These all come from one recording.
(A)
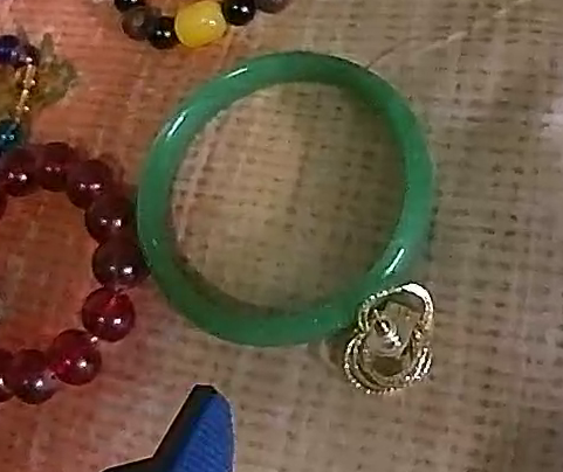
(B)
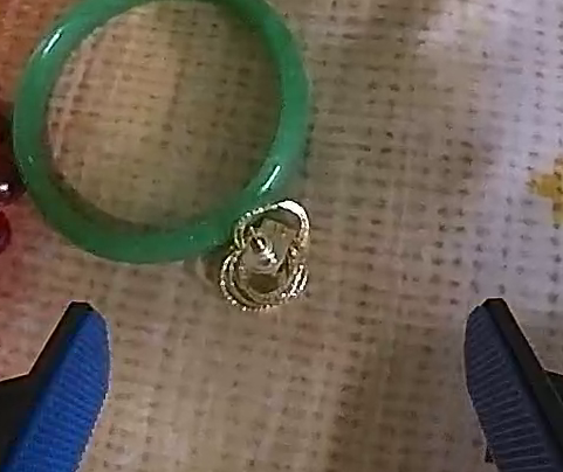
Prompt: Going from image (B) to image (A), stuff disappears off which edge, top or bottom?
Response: bottom

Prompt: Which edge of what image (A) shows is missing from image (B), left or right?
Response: left

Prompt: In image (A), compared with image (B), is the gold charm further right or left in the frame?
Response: right

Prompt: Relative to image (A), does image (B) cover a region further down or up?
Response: down

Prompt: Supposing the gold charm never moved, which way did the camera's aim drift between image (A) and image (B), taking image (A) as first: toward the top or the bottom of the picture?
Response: the bottom

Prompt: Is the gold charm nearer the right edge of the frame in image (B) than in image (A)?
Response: no

